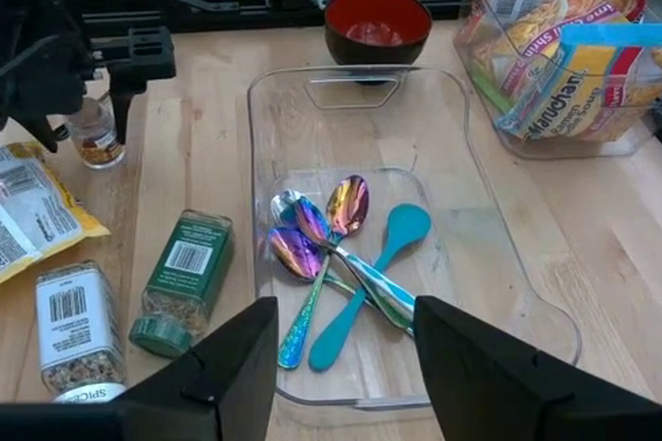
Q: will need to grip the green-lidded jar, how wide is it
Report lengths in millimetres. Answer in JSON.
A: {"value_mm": 48}
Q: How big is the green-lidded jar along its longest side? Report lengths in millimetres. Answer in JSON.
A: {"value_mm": 108}
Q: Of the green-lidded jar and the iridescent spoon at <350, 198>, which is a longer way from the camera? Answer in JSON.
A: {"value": "iridescent spoon"}
